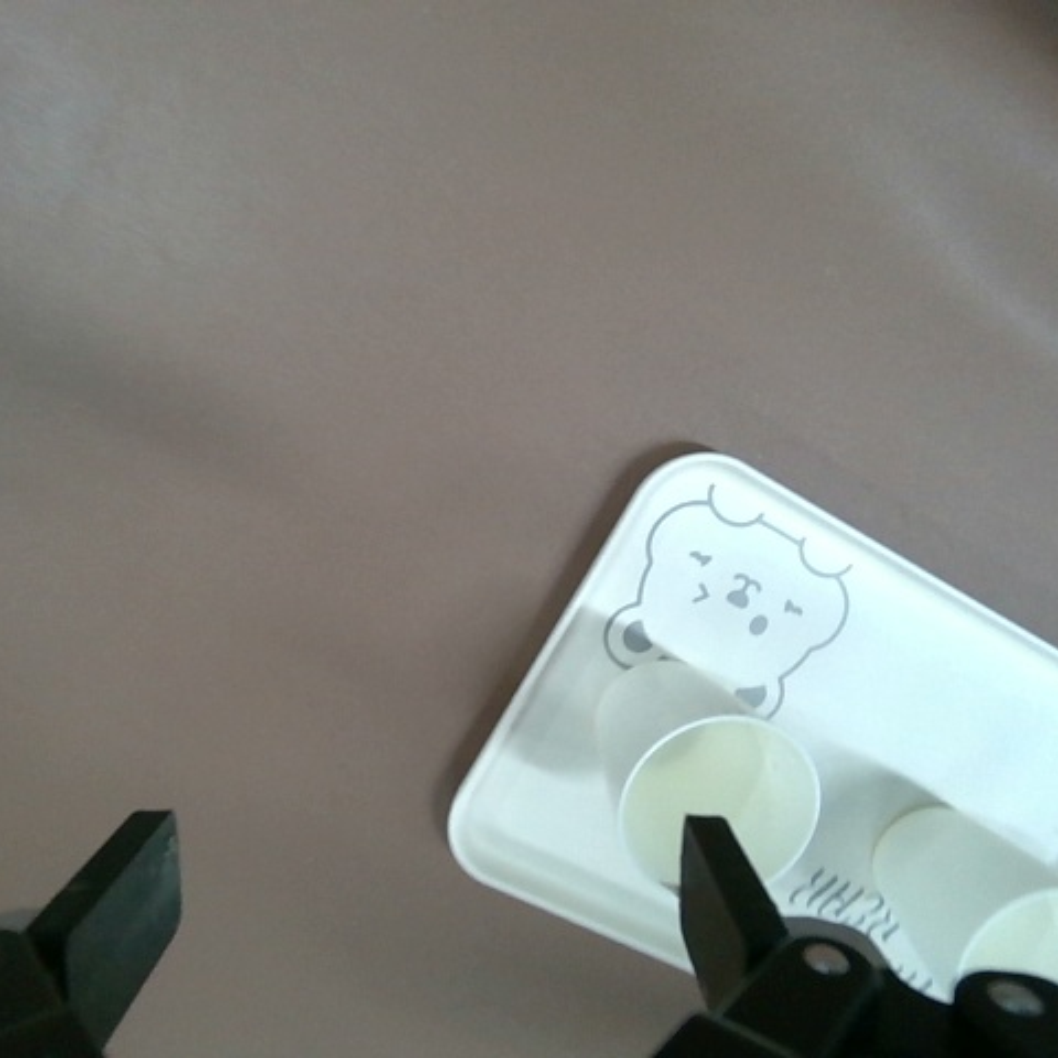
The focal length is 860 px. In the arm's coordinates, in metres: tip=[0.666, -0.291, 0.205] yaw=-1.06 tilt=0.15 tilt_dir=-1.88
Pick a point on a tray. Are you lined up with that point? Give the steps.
Tray: at (964, 684)
Going straight down, the gripper lands at: (410, 588)
Error right in the image ~ 0.260 m
Error up in the image ~ -0.057 m
Image right, in the arm's axes = (cos(yaw), sin(yaw)) = (cos(-1.06), sin(-1.06)) = (0.489, -0.872)
Image up, in the arm's axes = (-sin(yaw), cos(yaw)) = (0.872, 0.489)
Move = error right * image right + error up * image up = 0.260 * (0.489, -0.872) + (-0.057) * (0.872, 0.489) = (0.077, -0.255) m
New position = tip + move = (0.666, -0.291) + (0.077, -0.255) = (0.743, -0.546) m
Length of the move = sqrt(0.077**2 + (-0.255)**2) = 0.266 m
Lined up (within 0.02 m)? 0.266 >= 0.02, so no
